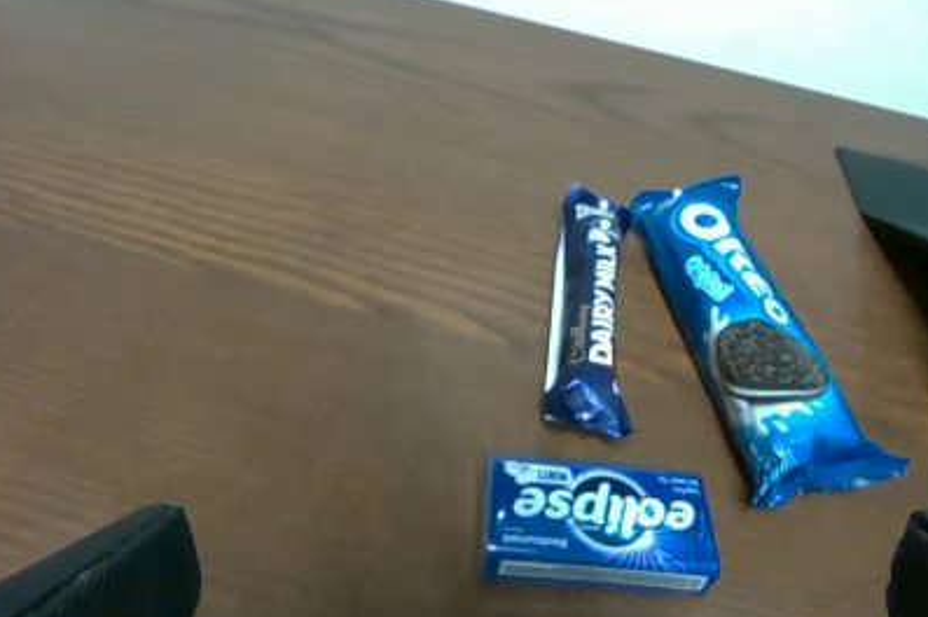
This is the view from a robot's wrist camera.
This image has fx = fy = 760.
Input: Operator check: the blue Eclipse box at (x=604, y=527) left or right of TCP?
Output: right
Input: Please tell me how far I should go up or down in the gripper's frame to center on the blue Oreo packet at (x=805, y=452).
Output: 101 mm down
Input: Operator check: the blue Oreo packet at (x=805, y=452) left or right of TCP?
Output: right
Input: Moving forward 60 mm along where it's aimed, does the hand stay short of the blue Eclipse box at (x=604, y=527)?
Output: yep
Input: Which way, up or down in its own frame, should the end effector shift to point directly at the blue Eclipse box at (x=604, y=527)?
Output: down
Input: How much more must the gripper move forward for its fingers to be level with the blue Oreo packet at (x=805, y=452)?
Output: 145 mm
